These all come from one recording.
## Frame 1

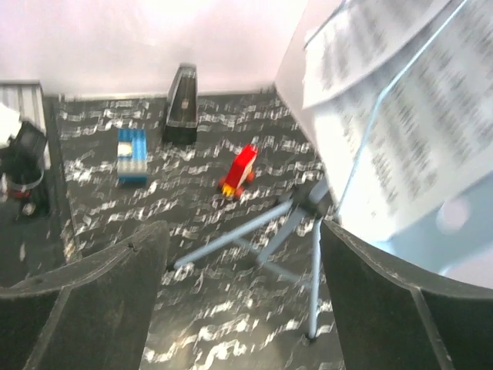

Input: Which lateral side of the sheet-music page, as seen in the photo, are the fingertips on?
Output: Left.
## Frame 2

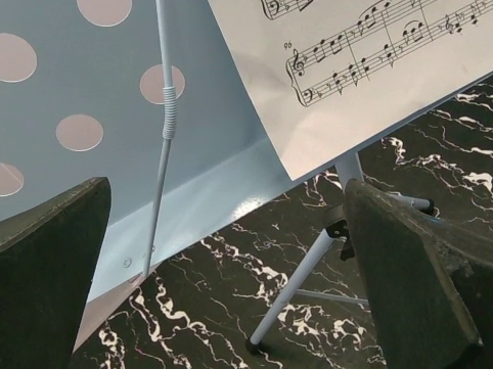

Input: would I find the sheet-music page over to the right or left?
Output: Right.
